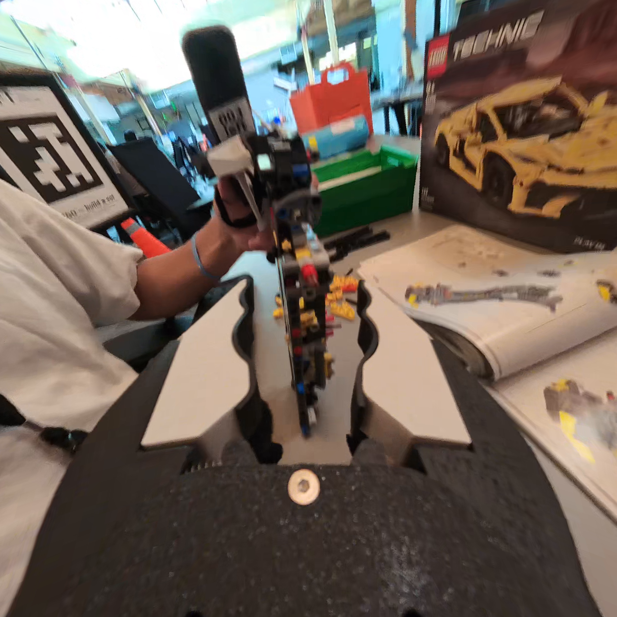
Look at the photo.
Is the spot at pixel 267,183 or is the spot at pixel 555,482 the farther one from the camera?
a: the spot at pixel 555,482
b: the spot at pixel 267,183
-> a
What's the z-distance of the spot at pixel 220,359 from the camera?
a: 83 mm
b: 18 mm
c: 8 mm
d: 38 mm
-> a
I need to know which of the spot at pixel 200,87 and the spot at pixel 351,121 is farther from the camera.
a: the spot at pixel 200,87
b: the spot at pixel 351,121
-> b
What distance is the spot at pixel 343,356 from the camera at?
a: 308 mm
b: 447 mm
-> a
How far back from the lens is the spot at pixel 8,174?
a: 497 mm
b: 297 mm
-> a
